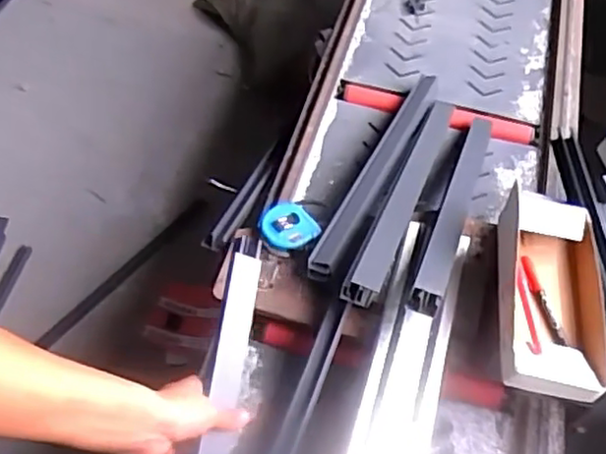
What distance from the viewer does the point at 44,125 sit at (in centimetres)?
194.8

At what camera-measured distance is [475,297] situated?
31.14 inches

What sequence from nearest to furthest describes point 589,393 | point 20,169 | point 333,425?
point 589,393 < point 333,425 < point 20,169

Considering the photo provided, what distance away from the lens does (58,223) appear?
179.8cm

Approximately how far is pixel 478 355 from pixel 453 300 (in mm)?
68

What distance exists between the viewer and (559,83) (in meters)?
1.114

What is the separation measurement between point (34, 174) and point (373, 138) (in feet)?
4.057

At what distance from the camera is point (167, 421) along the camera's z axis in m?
0.559

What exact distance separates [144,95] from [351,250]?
1.383 m

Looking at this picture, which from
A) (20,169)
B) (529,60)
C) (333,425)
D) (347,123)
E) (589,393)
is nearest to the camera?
(589,393)

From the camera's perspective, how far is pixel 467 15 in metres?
1.214

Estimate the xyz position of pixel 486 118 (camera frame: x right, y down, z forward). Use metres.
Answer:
(0.292, -0.173, 1.058)

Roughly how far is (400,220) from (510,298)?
0.241m

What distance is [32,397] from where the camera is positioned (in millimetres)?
501

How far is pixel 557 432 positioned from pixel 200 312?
949 millimetres

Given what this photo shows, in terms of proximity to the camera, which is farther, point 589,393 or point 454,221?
point 454,221

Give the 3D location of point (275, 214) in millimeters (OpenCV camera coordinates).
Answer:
(-34, -16, 837)

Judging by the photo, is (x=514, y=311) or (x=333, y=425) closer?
(x=514, y=311)

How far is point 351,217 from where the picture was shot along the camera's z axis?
34.10 inches

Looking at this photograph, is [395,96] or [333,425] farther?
[395,96]

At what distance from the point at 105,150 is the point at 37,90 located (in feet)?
0.988

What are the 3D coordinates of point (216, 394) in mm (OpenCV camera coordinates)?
(-88, 172, 675)

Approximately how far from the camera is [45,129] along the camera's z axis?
194.0 centimetres
